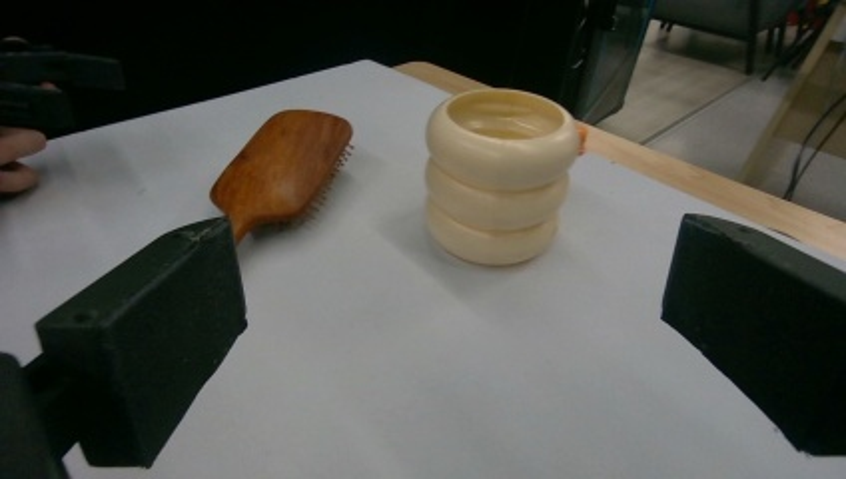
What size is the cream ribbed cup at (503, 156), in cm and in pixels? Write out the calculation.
Real span ≈ 12.9 cm
Opposite edges: (499, 265), (507, 89)
Apparent span = √((507 - 499)² + (265 - 89)²) = 176 px
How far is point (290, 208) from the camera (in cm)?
31.6
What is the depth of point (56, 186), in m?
0.384
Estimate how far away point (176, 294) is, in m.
0.069
